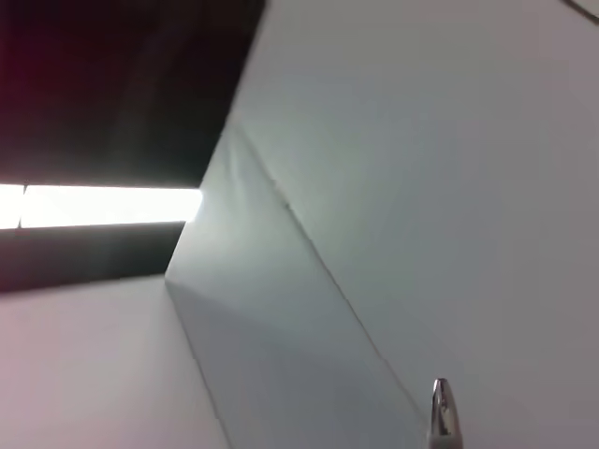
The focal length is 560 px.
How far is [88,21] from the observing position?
200.0 centimetres

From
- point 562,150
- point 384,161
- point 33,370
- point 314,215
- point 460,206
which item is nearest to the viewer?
point 562,150

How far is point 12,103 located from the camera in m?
2.197

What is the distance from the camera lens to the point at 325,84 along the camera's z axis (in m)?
0.713

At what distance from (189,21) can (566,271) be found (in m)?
1.984

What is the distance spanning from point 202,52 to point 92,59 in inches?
16.76

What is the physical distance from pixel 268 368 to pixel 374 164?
38.7 cm

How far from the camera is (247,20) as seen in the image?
224.8 centimetres

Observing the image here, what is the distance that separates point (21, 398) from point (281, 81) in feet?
2.147

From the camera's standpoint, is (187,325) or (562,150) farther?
(187,325)

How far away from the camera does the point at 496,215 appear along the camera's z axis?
514mm

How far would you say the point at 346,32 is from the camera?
67.5 centimetres

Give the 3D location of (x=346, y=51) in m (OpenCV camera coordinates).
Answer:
(0.049, -0.207, 0.677)

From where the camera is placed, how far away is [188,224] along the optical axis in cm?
109.3

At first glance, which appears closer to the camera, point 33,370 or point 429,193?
point 429,193

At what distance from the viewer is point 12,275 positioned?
2836mm

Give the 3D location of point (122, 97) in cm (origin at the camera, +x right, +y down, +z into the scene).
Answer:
(-77.4, -54.1, 240.7)

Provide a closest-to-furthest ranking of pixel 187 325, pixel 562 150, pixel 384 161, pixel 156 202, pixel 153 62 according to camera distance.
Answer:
pixel 562 150
pixel 384 161
pixel 187 325
pixel 153 62
pixel 156 202

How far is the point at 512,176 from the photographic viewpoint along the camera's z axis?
499 mm

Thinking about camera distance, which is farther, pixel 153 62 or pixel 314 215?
pixel 153 62

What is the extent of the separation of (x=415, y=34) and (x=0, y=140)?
2.232 metres

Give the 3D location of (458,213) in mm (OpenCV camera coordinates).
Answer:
(147, -12, 549)

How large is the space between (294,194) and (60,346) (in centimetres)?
54.9
